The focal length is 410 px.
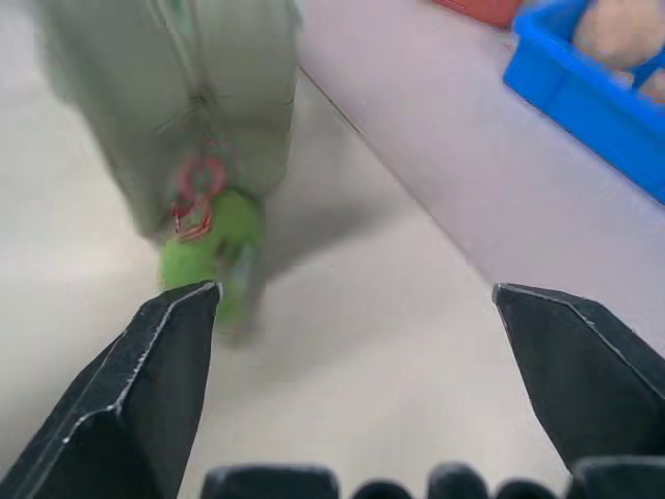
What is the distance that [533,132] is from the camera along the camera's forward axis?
0.36m

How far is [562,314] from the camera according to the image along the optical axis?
7.7 centimetres

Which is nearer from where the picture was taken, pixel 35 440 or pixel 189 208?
pixel 35 440

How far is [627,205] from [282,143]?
286mm

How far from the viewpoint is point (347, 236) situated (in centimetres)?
26.7

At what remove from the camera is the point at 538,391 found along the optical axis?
0.08m

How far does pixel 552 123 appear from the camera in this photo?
1.215 ft

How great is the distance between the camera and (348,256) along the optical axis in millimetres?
259

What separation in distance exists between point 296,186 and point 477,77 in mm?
230

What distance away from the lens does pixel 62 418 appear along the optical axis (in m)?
0.06

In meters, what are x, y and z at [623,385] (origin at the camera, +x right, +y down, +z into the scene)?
(0.045, 0.020, 0.062)

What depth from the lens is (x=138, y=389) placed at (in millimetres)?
60

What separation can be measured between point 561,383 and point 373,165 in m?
0.25

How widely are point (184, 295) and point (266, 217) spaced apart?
179 mm

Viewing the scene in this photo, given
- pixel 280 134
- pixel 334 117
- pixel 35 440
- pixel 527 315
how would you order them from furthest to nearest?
pixel 334 117 > pixel 280 134 > pixel 527 315 > pixel 35 440

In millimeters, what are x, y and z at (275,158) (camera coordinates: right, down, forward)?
(-34, -58, 258)

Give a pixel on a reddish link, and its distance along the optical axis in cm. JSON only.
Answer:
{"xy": [195, 199], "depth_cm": 23.0}

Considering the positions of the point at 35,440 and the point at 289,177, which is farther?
the point at 289,177
